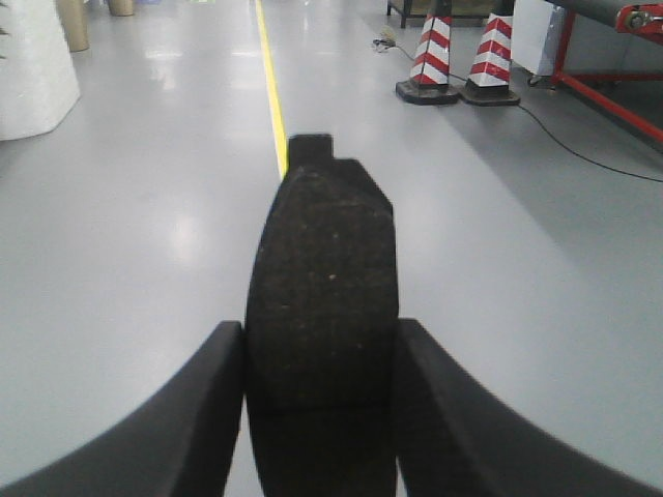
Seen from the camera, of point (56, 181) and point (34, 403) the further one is point (56, 181).
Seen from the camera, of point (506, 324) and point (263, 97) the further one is point (263, 97).
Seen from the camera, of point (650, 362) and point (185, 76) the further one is point (185, 76).
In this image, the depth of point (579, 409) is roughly 4.4 feet.
